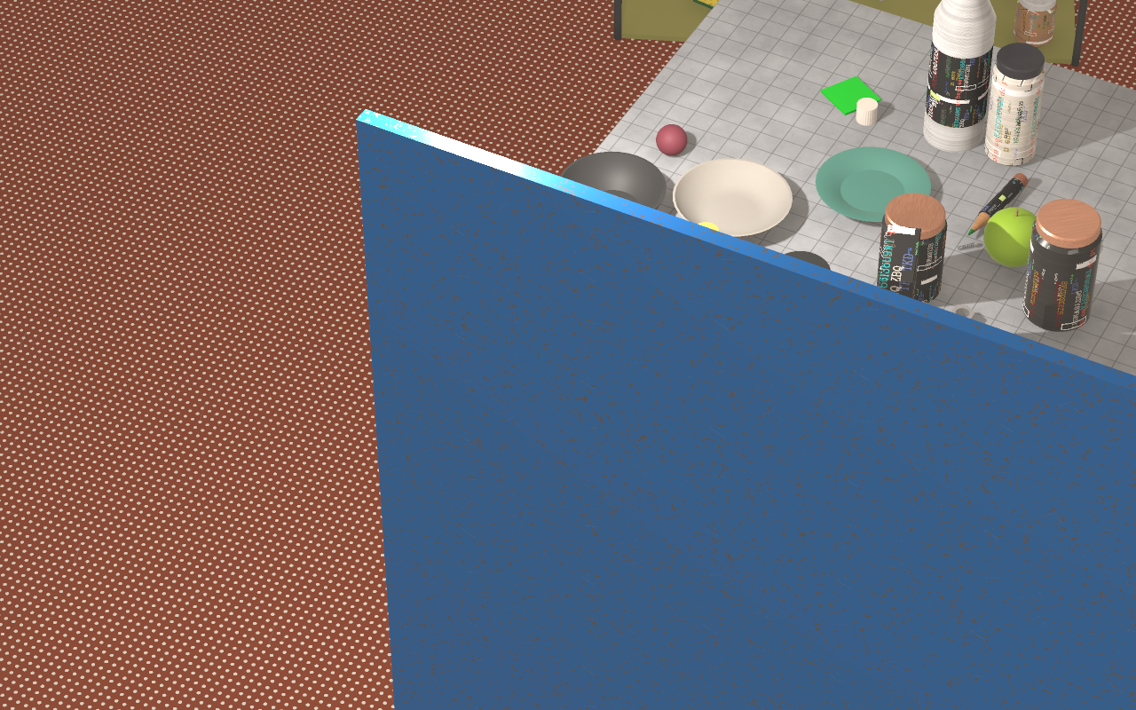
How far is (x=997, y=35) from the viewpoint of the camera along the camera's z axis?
5.610 meters

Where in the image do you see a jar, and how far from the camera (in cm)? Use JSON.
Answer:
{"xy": [1062, 265], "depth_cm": 368.0}

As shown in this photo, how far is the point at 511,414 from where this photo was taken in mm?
3564

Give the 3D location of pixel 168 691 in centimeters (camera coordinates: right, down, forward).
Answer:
(-57.2, 48.2, 453.6)

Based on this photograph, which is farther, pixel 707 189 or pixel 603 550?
pixel 707 189

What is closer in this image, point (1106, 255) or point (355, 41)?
point (1106, 255)

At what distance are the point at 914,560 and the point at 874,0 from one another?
246.0 cm

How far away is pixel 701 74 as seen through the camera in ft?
13.499

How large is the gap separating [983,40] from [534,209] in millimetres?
809

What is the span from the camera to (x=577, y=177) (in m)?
3.930

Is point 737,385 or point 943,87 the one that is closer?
point 737,385

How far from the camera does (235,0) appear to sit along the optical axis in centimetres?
571.2

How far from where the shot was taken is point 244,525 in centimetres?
477.1

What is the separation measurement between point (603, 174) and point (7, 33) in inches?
79.70

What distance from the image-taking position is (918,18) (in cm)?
564.8

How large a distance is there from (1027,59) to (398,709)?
3.736 feet

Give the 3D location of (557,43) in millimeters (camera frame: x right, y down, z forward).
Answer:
(-18, -551, 5616)

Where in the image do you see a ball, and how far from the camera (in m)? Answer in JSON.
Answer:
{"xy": [671, 139], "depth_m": 3.969}

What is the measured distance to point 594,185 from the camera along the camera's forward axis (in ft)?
12.928
